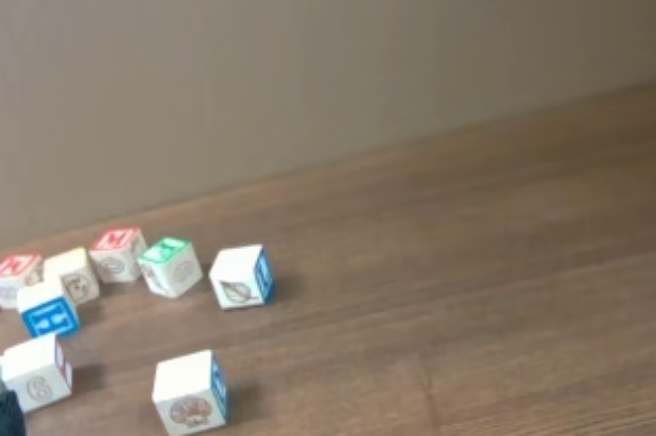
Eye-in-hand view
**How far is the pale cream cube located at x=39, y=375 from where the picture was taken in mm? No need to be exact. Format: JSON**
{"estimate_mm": 396}

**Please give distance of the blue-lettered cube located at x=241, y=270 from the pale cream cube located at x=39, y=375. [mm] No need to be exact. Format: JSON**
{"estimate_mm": 133}

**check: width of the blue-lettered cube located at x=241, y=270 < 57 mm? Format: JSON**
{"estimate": true}

